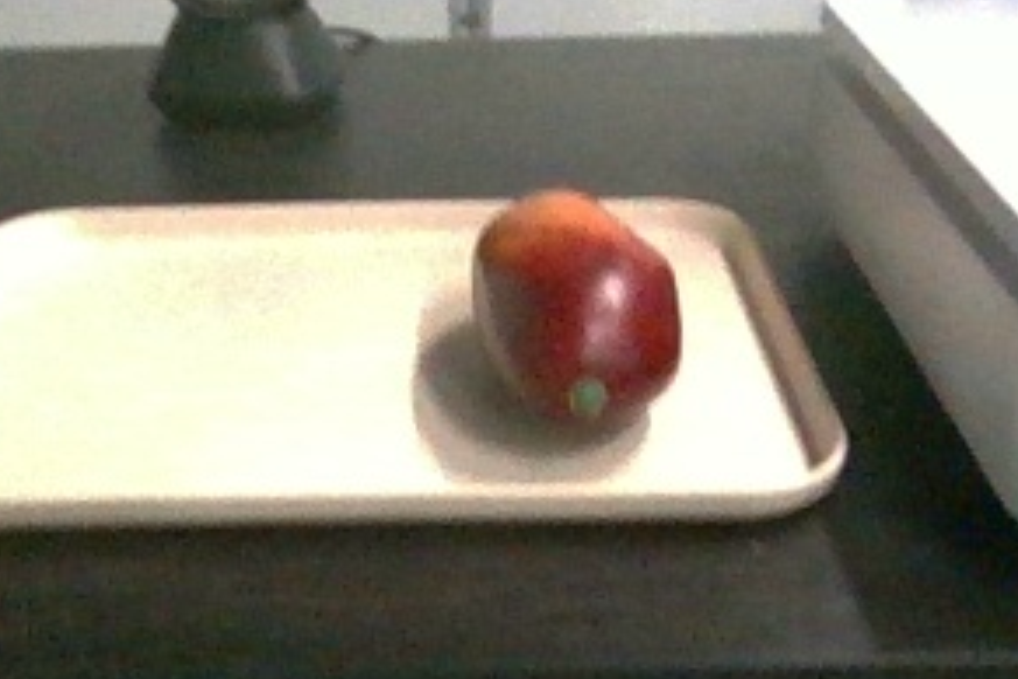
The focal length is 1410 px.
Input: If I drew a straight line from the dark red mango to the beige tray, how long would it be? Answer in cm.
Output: around 16.2 centimeters
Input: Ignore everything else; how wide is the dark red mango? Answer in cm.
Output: around 6.2 centimeters
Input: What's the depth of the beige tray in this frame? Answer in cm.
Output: around 47.8 centimeters
